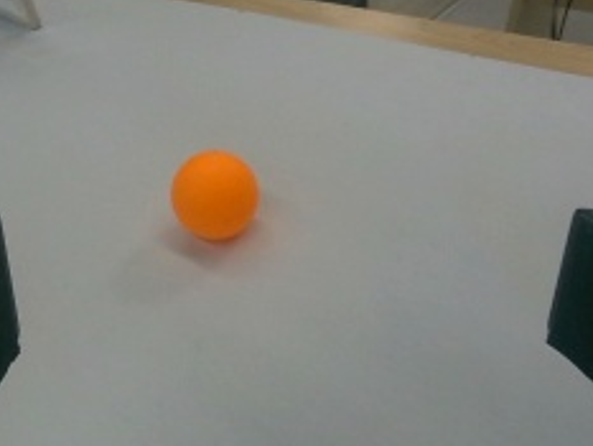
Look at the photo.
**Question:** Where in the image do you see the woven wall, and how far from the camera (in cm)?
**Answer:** The camera can't see the woven wall from here.

